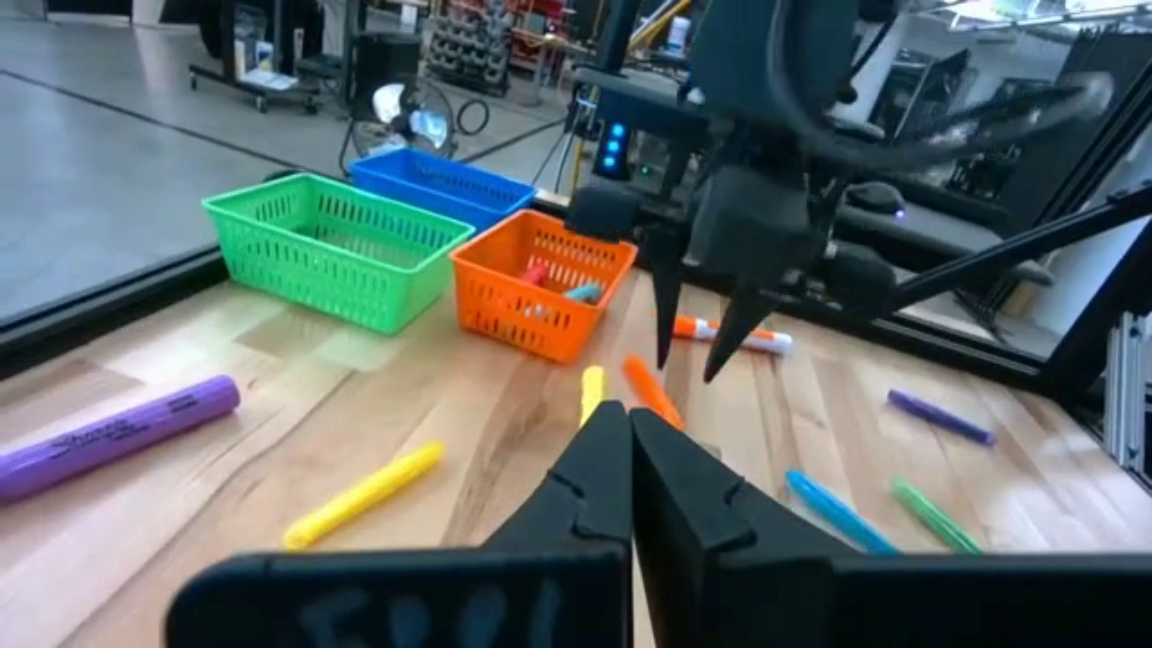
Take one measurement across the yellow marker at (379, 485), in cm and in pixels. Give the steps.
Physical size: about 8.5 cm
Edges: (285, 544), (442, 446)
Apparent size = sqrt((442 - 285)^2 + (544 - 446)^2) = 185 px
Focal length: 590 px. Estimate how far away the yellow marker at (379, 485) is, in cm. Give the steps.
Distance = focal length * physical size / apparent size = 590 * 8.5 / 185 = 27.1 cm
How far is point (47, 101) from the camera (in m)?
2.812
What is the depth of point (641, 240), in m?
0.336
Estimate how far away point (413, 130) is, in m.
2.998
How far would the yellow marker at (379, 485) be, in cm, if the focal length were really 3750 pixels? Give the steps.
Distance = focal length * physical size / apparent size = 3750 * 8.5 / 185 = 172.3 cm
